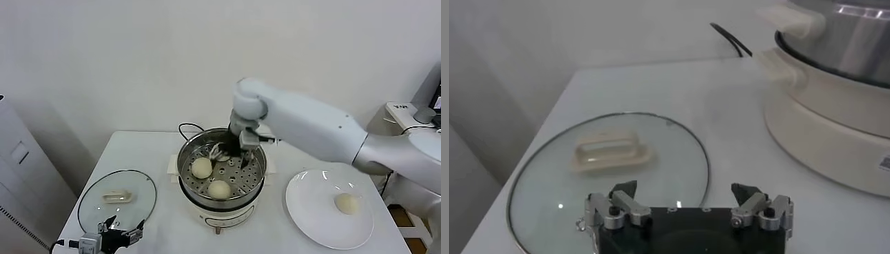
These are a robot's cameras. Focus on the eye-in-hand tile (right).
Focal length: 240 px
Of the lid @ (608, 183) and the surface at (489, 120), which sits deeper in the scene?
the surface at (489, 120)

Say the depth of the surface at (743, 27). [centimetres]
60.1cm

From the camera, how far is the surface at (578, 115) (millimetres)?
476mm

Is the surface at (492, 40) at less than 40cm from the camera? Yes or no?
no

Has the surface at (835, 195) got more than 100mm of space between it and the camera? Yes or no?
yes

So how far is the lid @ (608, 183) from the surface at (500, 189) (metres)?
0.585m

